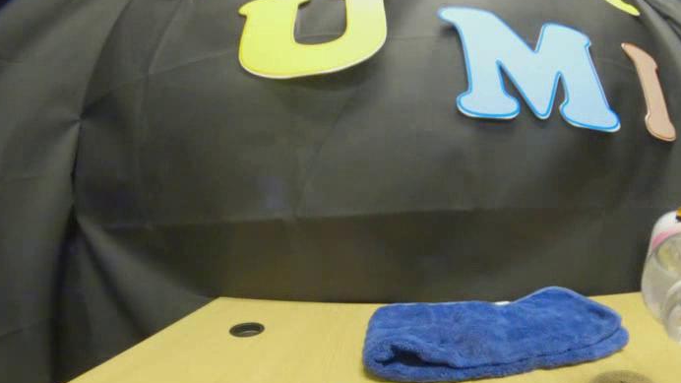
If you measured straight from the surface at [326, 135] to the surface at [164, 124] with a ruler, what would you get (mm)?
Roughly 353mm.
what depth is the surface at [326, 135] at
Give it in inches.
23.3in or so.
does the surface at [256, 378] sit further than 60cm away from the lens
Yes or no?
No.
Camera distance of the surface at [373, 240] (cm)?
57.2cm.
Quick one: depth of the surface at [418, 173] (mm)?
Close to 566mm.
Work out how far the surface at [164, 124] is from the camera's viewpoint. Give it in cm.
Its depth is about 59.9cm.
